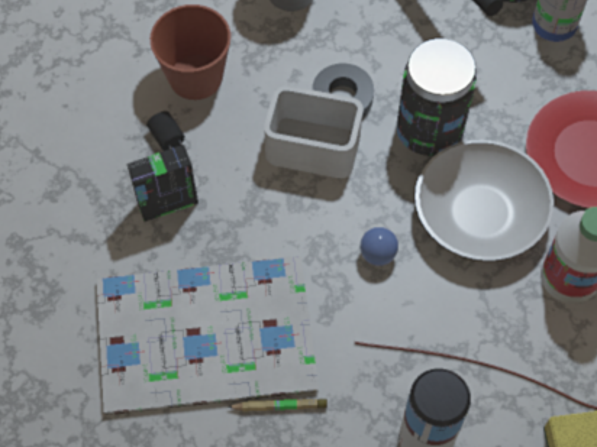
* **camera-to-point (476, 178) distance:** 126 cm.
* **camera range to the plug at (165, 130):** 127 cm.
* **distance from camera to point (303, 345):** 118 cm.
